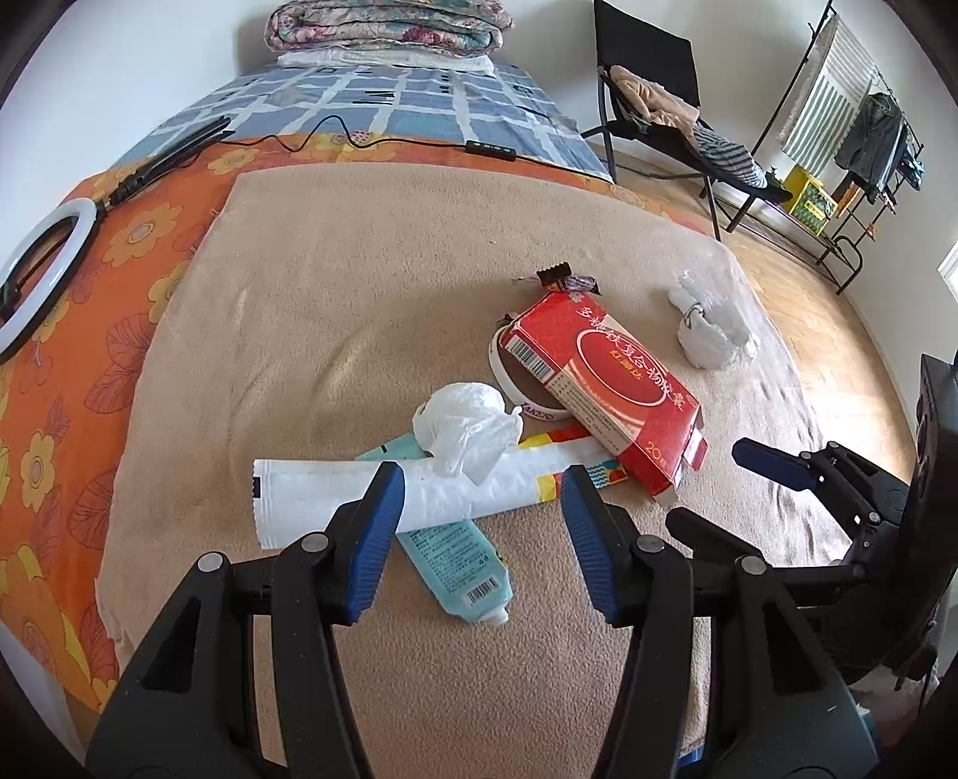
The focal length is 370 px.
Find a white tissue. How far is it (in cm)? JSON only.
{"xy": [464, 425], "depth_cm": 15.0}
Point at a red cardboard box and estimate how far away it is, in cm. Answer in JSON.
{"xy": [567, 342], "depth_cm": 21.3}
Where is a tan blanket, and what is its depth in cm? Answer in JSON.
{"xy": [337, 293], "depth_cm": 23.3}
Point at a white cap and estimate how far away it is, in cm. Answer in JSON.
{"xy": [497, 618], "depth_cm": 14.4}
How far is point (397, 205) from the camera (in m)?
0.297
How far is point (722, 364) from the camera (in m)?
0.270
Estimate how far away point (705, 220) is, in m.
1.329
